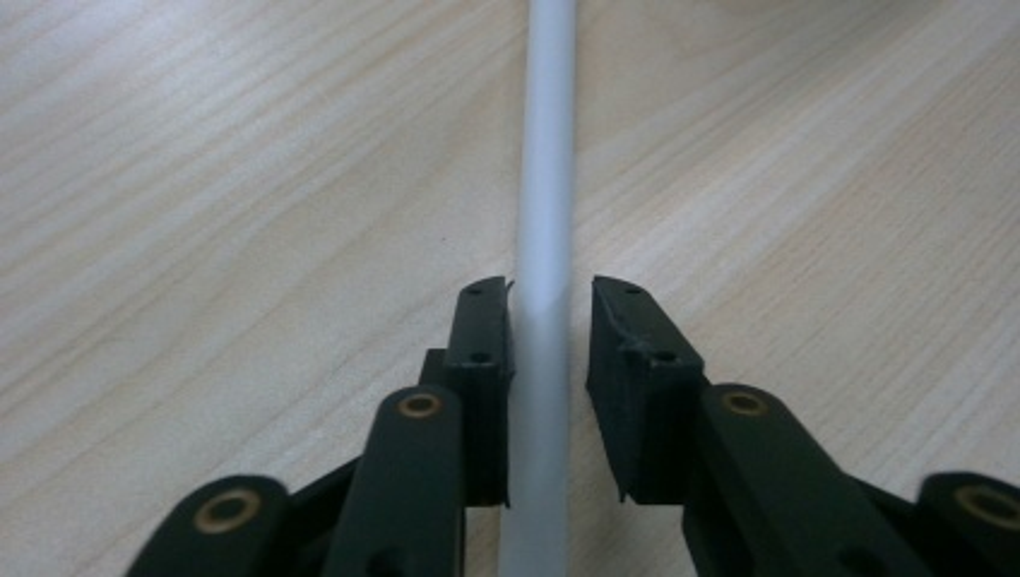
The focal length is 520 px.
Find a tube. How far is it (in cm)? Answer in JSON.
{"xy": [544, 181], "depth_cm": 11.6}
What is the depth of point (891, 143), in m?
0.13
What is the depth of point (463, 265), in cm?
12.1
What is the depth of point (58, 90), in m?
0.14
